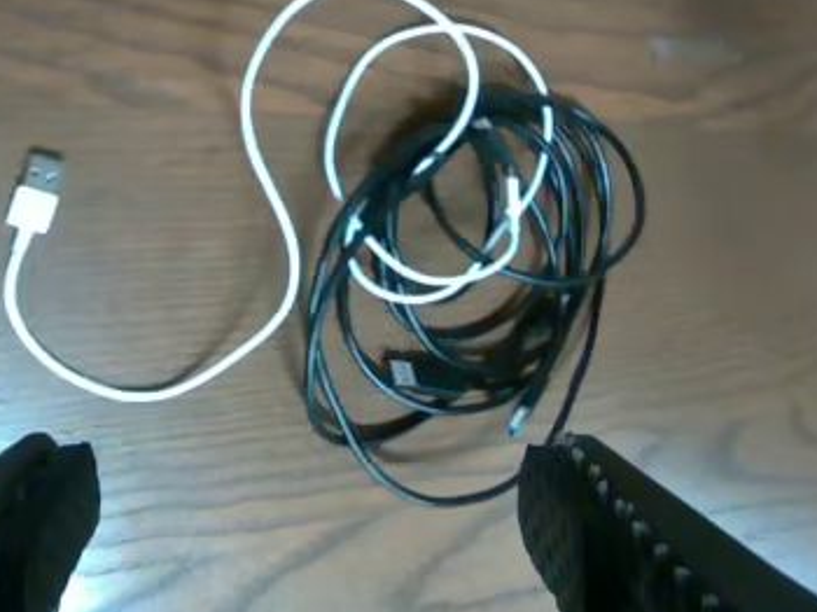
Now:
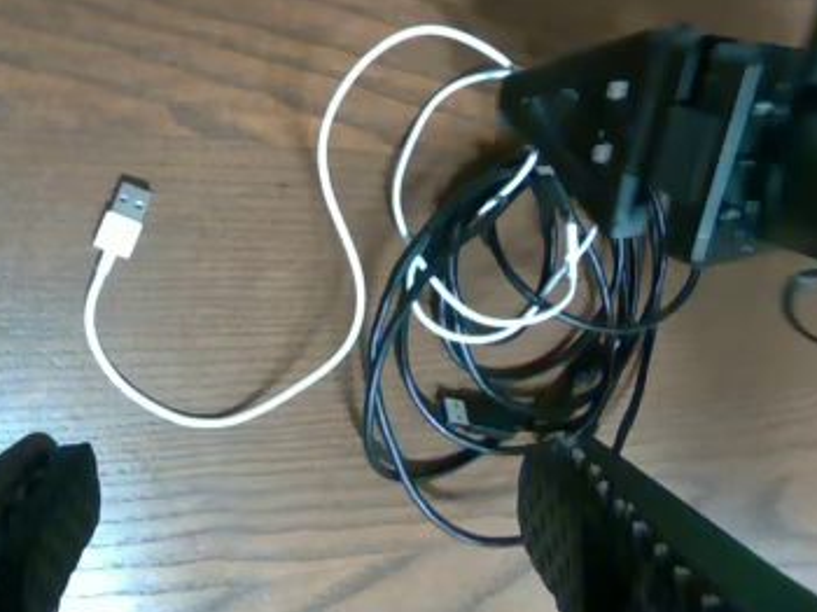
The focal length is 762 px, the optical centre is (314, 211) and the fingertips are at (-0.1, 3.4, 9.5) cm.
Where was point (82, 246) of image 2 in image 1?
out of view
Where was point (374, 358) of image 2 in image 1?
[312, 323]
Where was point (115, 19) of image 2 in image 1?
out of view
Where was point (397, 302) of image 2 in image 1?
[335, 266]
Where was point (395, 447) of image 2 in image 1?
[342, 413]
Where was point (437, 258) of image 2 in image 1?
[375, 219]
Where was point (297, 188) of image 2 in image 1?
[223, 153]
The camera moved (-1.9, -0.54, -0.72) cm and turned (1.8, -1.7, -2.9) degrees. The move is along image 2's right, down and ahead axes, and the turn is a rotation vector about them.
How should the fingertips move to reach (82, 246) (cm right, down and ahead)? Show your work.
Match in image 1: out of view, so can't triangulate
Depth ≈ 27.7 cm
Right of the camera = (x − centre x) × depth ÷ focal length = (82 − 314) × 27.7 ÷ 762 = -8.4 cm
Down from the camera = (y − centre y) × depth ÷ focal length = (246 − 211) × 27.7 ÷ 762 = 1.3 cm
From the fingertips = (right, down, depth) − fingertips = (-8.4, 1.3, 27.7) − (-0.1, 3.4, 9.5) = (-8.3, -2.1, 18.2) cm
Between the fingers? no
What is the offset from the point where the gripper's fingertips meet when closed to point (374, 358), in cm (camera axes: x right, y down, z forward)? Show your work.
Match in image 1: (312, 323)
Lens distortion: small
Corrected for the turn = (312, 323) rotated by (-1.8, 1.7, 2.9) degrees = (328, 348)
Parallax in x = 328 − 374 = -46 px
Pixels from centre = 328 − 314 = 14 px
Depth = (focal length × move right − pixels from centre × move ahead) ÷ parallax = (762 × (-1.9) − 14 × (-0.72)) ÷ (-46) = (-1447.8 − (-10.08)) ÷ (-46) = -1437.72 ÷ (-46) = 31.3 cm
Right of the camera = (x − centre x) × depth ÷ focal length = (374 − 314) × 31.3 ÷ 762 = 2.5 cm
Down from the camera = (y − centre y) × depth ÷ focal length = (358 − 211) × 31.3 ÷ 762 = 6.0 cm
From the fingertips = (right, down, depth) − fingertips = (2.5, 6.0, 31.3) − (-0.1, 3.4, 9.5) = (2.6, 2.6, 21.8) cm
Between the fingers? no
